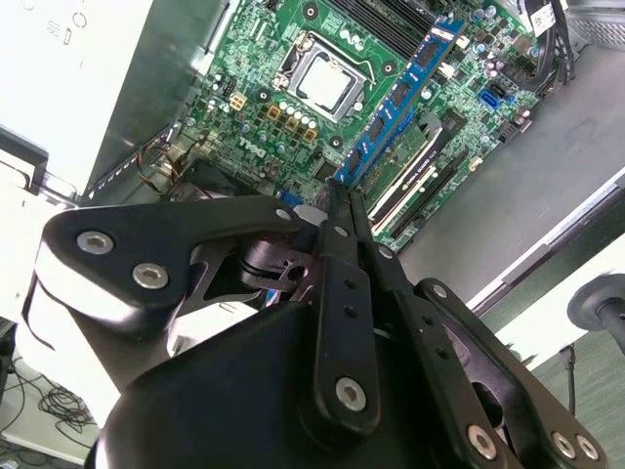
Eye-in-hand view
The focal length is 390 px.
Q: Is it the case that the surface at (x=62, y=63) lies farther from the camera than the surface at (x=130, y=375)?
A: yes
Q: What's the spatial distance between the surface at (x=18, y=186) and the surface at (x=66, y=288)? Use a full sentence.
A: The vector from the surface at (x=18, y=186) to the surface at (x=66, y=288) has a length of 7.4in.
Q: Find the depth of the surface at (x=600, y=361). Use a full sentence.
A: The camera's distance to the surface at (x=600, y=361) comes out to 66.5in.
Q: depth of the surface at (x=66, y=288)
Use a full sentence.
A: Measured from the camera, the surface at (x=66, y=288) is 2.7in away.
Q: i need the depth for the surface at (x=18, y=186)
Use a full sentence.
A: Looking through the camera, the surface at (x=18, y=186) is about 8.3in away.
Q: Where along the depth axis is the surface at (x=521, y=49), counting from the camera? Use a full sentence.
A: The surface at (x=521, y=49) appears at a camera distance of 11.5in.
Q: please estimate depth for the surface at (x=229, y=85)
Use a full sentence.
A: The surface at (x=229, y=85) sits 12.7in from the camera.
